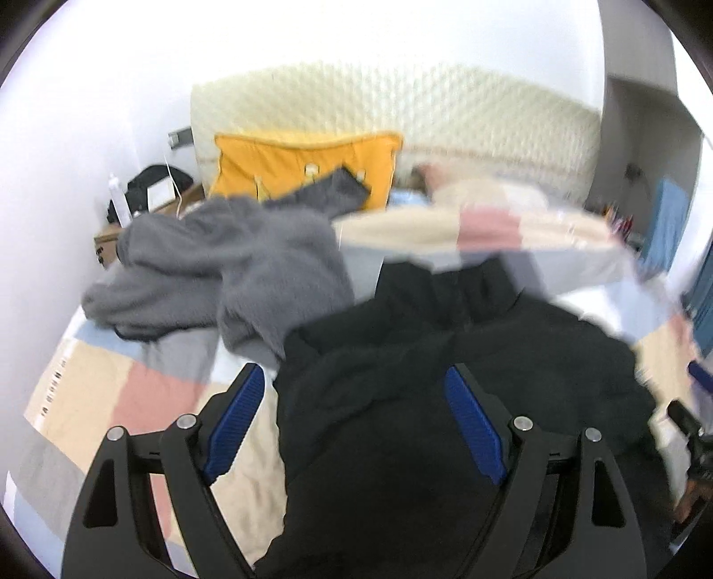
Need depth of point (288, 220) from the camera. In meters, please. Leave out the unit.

0.514

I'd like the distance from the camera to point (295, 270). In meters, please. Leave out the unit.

0.384

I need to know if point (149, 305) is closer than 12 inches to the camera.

No.

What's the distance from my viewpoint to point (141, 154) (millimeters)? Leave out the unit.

923

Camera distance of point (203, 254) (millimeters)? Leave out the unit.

434

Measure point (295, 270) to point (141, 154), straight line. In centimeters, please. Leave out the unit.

129.2

